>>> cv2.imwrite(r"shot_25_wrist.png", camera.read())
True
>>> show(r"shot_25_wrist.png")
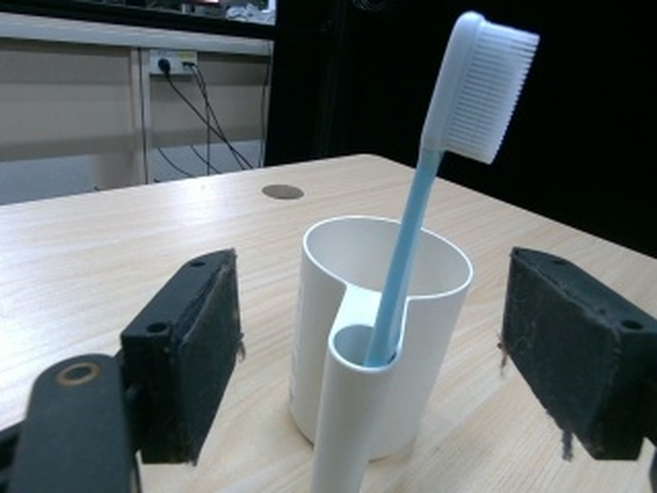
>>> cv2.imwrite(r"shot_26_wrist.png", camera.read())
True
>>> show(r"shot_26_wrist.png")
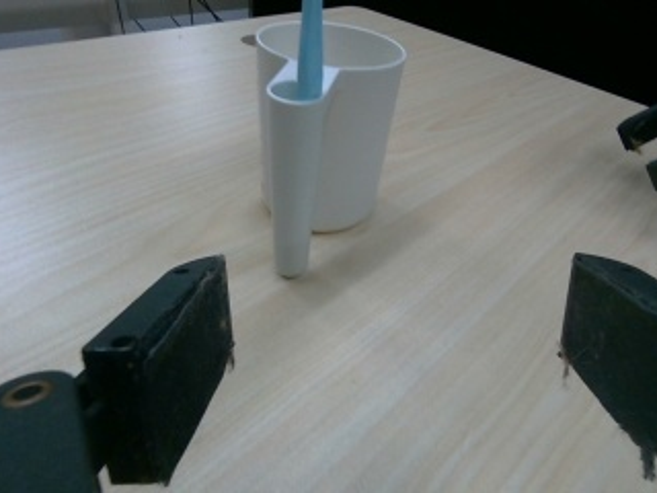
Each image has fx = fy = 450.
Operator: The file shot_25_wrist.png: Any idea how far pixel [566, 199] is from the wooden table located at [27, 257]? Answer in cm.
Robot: A straight line from pixel [566, 199] to the wooden table located at [27, 257] would be 85.2 centimeters long.
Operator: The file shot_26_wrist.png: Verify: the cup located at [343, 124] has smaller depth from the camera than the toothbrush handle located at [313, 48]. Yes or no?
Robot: no
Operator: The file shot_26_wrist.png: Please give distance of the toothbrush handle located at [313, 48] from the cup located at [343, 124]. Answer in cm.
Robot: The straight-line distance between the toothbrush handle located at [313, 48] and the cup located at [343, 124] is 6.0 centimeters.
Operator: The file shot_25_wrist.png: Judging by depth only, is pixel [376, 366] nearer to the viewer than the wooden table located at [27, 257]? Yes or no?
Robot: yes
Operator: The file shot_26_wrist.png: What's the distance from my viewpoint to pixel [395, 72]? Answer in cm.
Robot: The camera is separated from pixel [395, 72] by 21.1 centimeters.
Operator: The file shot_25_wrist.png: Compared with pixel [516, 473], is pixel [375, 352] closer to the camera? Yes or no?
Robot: yes
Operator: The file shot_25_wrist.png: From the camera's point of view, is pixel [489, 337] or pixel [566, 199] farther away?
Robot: When pixel [566, 199] and pixel [489, 337] are compared by camera distance, the farther is pixel [566, 199].
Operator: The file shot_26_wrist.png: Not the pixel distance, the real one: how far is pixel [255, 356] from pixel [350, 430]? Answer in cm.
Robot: The distance of pixel [255, 356] from pixel [350, 430] is about 5.2 centimeters.
